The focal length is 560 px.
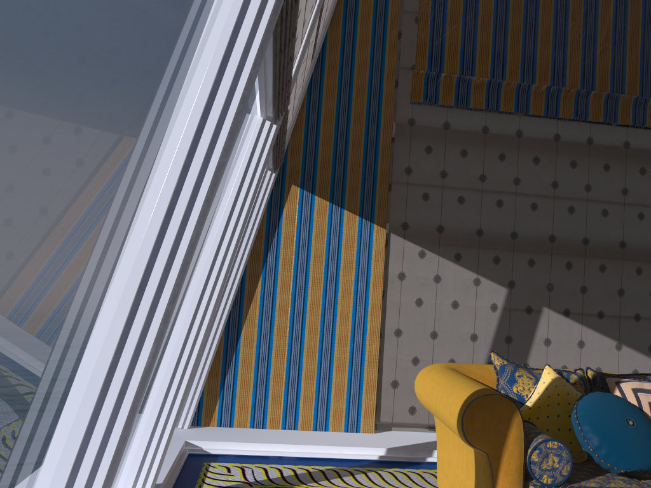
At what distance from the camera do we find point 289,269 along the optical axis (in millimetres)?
4625

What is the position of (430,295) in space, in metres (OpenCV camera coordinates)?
(0.79, 0.39, 4.78)

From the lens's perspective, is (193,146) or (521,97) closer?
(193,146)

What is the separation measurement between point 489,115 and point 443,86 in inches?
19.2

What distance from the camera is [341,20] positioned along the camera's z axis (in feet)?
15.7

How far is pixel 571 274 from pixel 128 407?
429 centimetres

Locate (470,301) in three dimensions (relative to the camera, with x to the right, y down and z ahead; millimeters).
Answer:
(1138, 441, 4821)

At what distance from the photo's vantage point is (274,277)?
15.1ft

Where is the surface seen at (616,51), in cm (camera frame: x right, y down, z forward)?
(244, -174, 494)

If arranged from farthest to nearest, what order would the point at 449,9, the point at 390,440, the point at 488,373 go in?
1. the point at 449,9
2. the point at 390,440
3. the point at 488,373

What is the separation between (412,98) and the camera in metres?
4.79

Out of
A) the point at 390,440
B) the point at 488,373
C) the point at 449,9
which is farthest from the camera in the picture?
the point at 449,9

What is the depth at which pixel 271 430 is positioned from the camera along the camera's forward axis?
4503mm

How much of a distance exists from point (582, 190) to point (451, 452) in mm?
2887

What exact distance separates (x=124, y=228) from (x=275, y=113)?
1954cm

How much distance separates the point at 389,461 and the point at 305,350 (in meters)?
1.07

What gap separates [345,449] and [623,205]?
3.23m

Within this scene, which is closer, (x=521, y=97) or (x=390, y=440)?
(x=390, y=440)

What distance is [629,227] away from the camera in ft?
16.5

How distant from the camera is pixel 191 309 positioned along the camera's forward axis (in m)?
3.02

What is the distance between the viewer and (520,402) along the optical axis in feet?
10.3

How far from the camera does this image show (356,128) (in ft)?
15.6

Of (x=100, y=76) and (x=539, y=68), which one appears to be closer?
(x=539, y=68)
